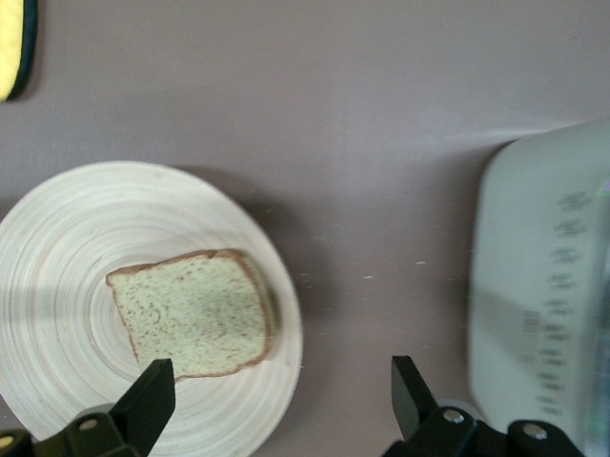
The plate at pixel 100,218 — left of the gripper or not?
Yes.
The bread at pixel 195,308 — left of the gripper or not?
Yes.
Where is the plate at pixel 100,218 vertically relative to where my hand is pointing, in the wrist camera image? (in cm) Count up as positive.
5.1
If the end effector travels 37 centimeters straight along where it's pointed, does it stop short of the bread at pixel 195,308?
No.
How far does the arm still need to advance before the fingertips are even with the plate at pixel 100,218? (in cm)
17.1
